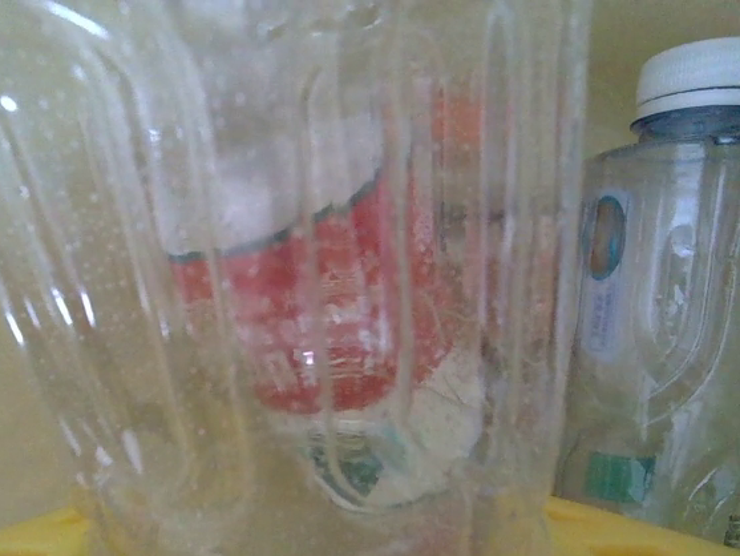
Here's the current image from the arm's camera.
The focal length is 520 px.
Tell me whether the white cap at (696, 73) sits left of the fingers. Answer yes or no.
No.
The white cap at (696, 73) — how far ahead of the fingertips along the approach axis?
8.3 cm.
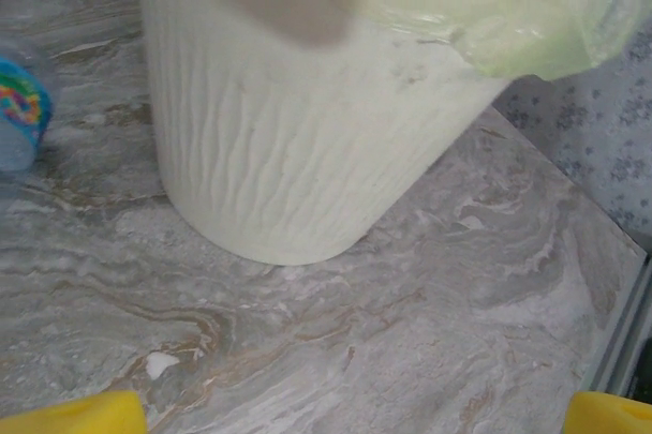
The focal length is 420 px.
Tell me whether the bottle at (28, 79) sits left of the fingers. Answer yes or no.
Yes.
The bottle at (28, 79) — how far ahead of the fingertips along the approach axis?
26.0 cm.
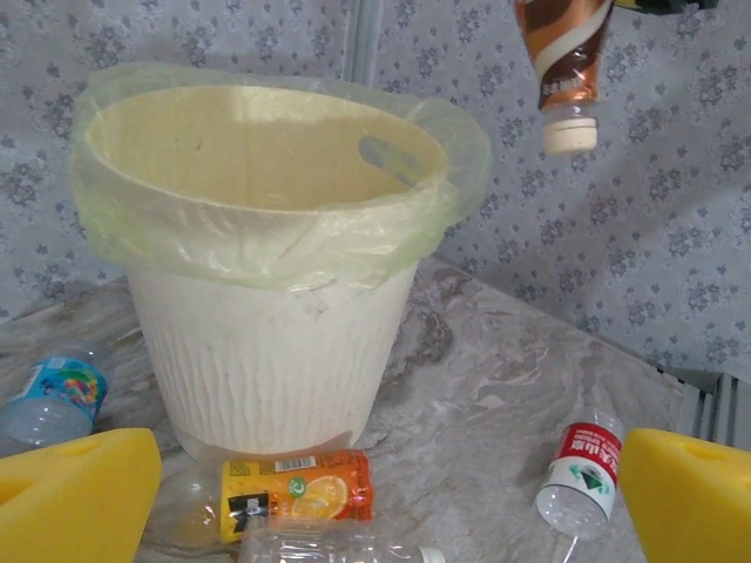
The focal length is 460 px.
Tell me whether the bottle at (55, 409) sits left of the fingers. Answer yes or no.
Yes.
The white cap at (569, 135) — how far ahead of the fingertips along the approach axis?
22.8 cm.
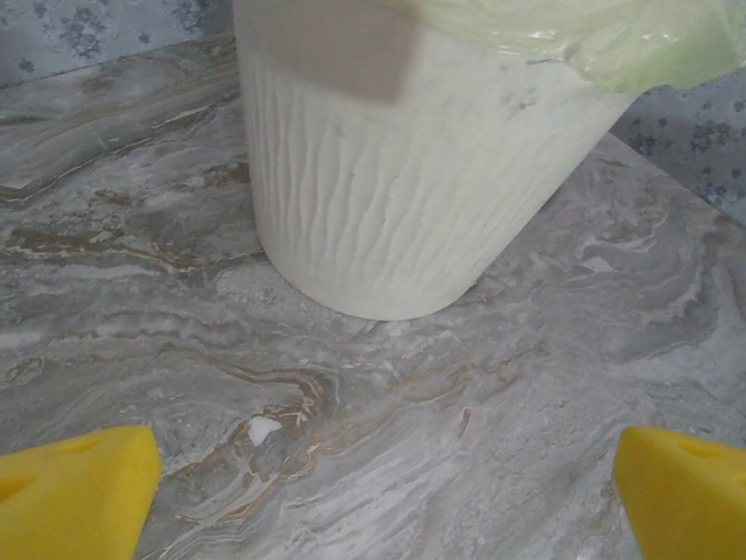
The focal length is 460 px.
Tell me whether the thin pale green bag at (627, 46) sits left of the fingers. Answer yes or no.
No.
The thin pale green bag at (627, 46) — how far ahead of the fingertips along the approach axis?
11.5 cm.
